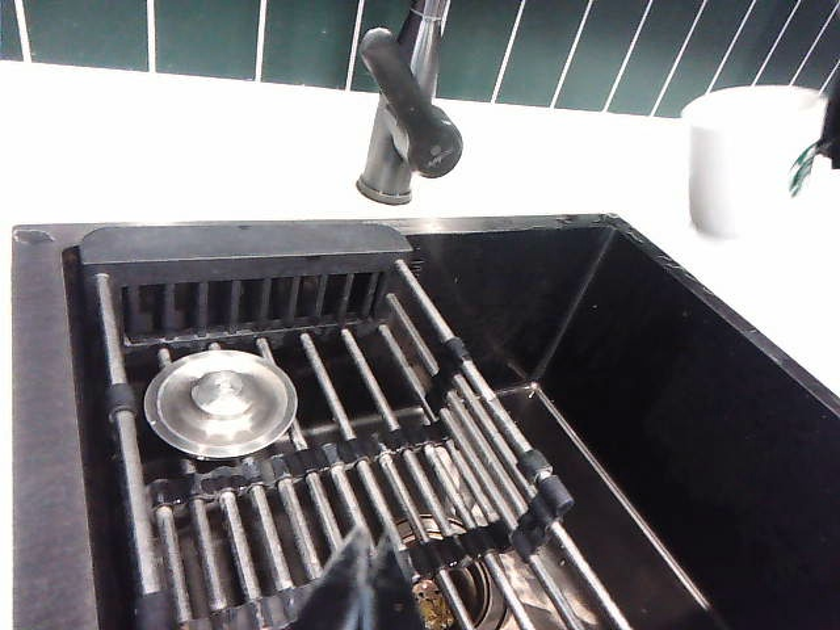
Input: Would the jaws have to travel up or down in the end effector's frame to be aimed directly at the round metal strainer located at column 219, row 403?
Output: You'd move down.
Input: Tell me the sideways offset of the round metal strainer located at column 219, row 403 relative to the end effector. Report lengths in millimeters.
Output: Just about 118 millimeters to the left.
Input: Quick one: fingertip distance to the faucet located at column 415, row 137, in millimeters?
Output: 349 millimeters, roughly.
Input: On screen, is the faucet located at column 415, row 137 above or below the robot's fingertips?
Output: In the frame, the faucet located at column 415, row 137 is above the robot's fingertips.
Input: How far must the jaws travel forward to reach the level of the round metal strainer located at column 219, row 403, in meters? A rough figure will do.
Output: 0.22 meters or so.
